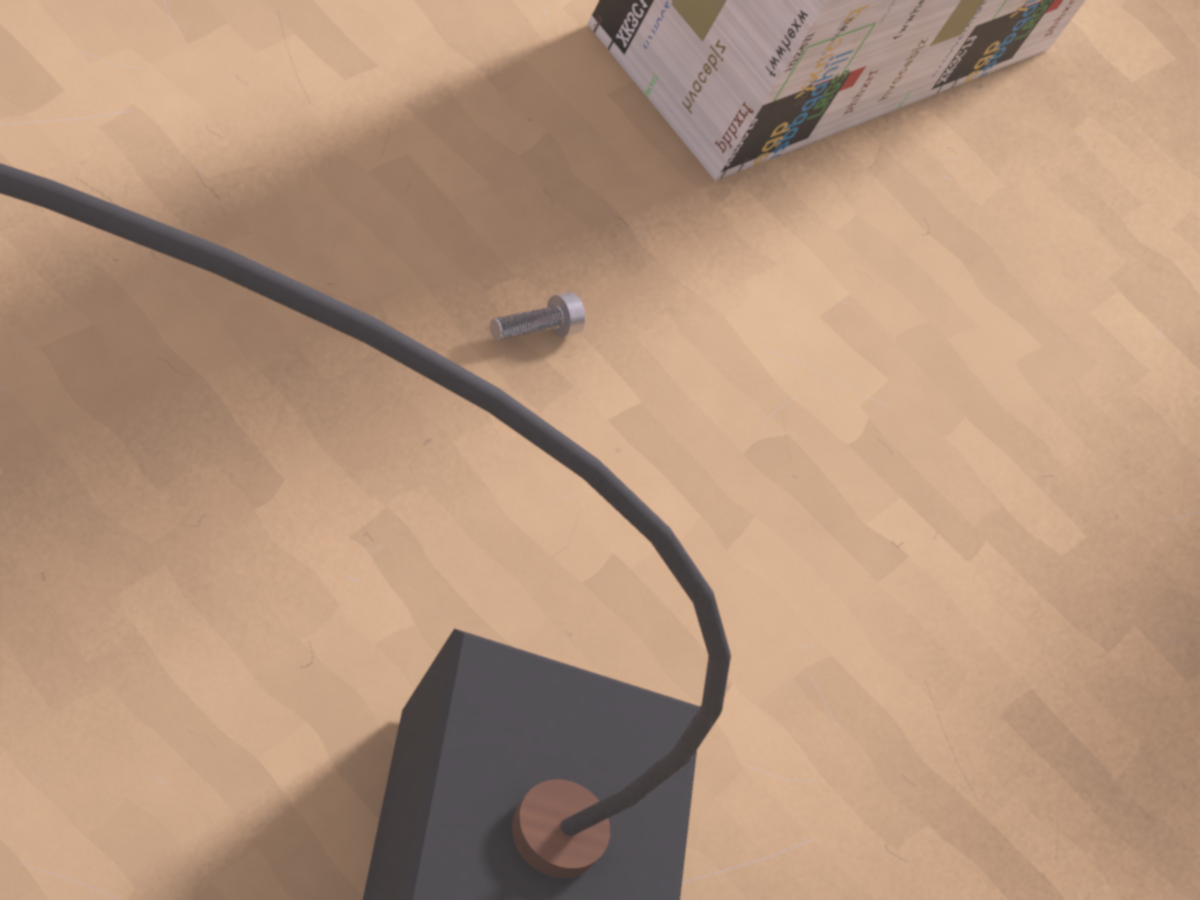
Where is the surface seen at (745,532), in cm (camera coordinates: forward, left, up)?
(59.8, -3.8, -2.1)

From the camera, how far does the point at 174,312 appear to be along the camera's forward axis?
0.570 m

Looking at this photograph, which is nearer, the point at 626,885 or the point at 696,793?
the point at 626,885

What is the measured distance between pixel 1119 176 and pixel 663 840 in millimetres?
339

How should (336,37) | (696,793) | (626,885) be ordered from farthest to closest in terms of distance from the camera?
(336,37) → (696,793) → (626,885)

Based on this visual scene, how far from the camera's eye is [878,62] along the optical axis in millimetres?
670

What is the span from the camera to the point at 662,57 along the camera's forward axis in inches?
26.15

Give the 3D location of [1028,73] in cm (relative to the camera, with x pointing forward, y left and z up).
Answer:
(74.9, -13.9, 12.2)

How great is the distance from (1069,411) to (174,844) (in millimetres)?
302

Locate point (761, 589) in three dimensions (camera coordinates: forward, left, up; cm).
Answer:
(58.9, -4.1, -3.6)

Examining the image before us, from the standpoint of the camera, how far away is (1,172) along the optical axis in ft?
1.003

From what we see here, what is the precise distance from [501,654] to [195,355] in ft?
0.404

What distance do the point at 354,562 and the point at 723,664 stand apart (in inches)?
6.80

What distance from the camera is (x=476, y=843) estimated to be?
470 mm

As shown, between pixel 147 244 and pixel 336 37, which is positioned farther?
pixel 336 37

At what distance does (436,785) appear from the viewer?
474 mm

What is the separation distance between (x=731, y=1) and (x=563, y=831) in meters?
0.263

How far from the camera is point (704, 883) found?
535 millimetres

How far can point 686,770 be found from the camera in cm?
49.8

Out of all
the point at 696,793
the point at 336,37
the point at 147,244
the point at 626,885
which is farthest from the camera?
the point at 336,37

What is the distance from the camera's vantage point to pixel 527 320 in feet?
1.969

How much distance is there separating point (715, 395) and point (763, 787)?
0.116 meters

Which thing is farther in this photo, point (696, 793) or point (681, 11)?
point (681, 11)
